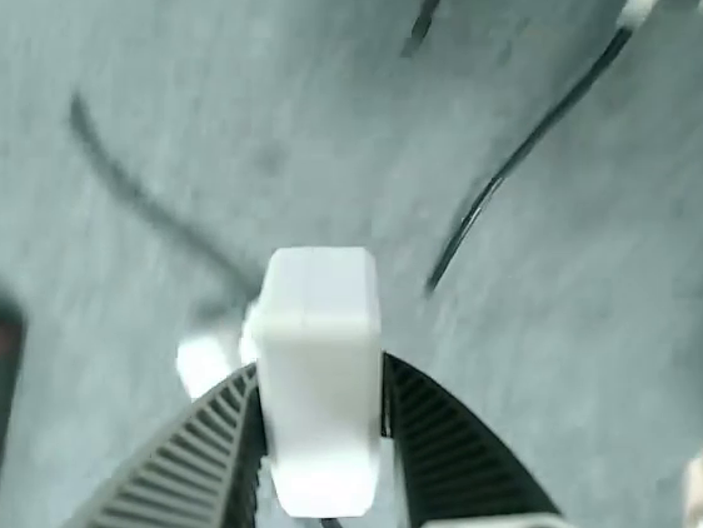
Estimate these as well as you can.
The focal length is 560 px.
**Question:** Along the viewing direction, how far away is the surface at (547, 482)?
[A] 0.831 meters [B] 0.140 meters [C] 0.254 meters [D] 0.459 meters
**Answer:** C

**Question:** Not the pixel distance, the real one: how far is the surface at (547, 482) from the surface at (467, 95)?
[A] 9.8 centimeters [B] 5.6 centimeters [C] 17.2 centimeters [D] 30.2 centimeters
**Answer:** C

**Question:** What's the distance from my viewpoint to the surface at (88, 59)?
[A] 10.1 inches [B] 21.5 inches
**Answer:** A

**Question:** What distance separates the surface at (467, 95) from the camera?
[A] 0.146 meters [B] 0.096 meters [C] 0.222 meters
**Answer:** C

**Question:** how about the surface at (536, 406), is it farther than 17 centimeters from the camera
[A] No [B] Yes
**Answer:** B

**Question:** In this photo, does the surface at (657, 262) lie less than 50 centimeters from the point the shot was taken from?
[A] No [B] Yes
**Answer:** B

